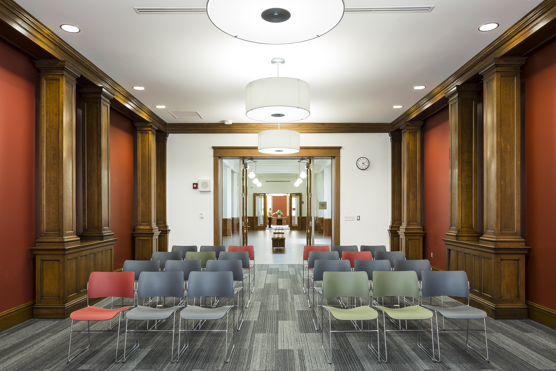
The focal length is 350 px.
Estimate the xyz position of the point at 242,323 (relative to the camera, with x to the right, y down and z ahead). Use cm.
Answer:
(-46, 177, 455)

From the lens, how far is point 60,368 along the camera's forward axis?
3256 mm

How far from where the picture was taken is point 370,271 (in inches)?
193

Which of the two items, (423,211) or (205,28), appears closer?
(205,28)

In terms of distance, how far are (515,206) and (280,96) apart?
134 inches

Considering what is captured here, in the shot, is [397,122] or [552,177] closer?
[552,177]

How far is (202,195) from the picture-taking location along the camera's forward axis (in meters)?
9.28

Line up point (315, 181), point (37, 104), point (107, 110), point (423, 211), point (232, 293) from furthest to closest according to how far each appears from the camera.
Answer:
1. point (315, 181)
2. point (423, 211)
3. point (107, 110)
4. point (37, 104)
5. point (232, 293)

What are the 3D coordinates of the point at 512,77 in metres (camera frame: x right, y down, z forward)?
(3.14, -1.45, 4.75)

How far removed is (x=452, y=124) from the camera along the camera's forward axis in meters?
5.93

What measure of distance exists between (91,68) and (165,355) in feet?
14.0

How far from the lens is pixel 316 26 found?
8.72 ft

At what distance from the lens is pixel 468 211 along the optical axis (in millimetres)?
5707

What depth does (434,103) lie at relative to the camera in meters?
6.78

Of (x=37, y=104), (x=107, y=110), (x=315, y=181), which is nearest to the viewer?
(x=37, y=104)

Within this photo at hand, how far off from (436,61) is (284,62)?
228cm

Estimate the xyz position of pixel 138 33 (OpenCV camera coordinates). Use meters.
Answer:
(-1.73, -1.89, 4.40)

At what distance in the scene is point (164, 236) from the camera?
29.6 feet

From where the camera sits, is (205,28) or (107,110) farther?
(107,110)

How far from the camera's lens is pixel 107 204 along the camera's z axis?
599 centimetres

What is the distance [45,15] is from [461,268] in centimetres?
650

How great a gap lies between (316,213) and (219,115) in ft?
34.1

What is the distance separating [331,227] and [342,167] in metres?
2.90
